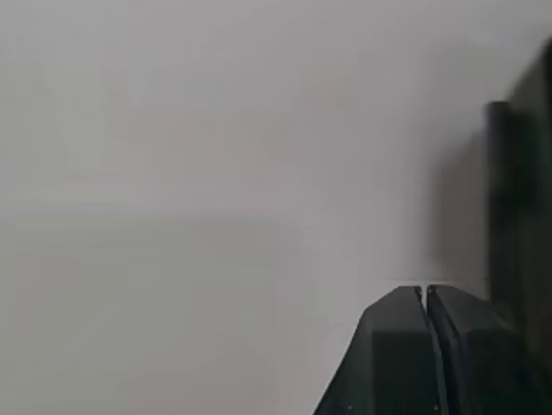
Distance of the surface at x=454, y=163 from the lens? (in inches)

6.1in.

Distance of the surface at x=393, y=381 from the lens? (in inches)

2.6in.

Distance of the surface at x=395, y=372 from the lens? (in inches)

2.6in.

Distance of the surface at x=422, y=249 from the lens? (in inches)

5.5in.

Distance of the surface at x=508, y=169 from the lens? (in inches)

5.6in.

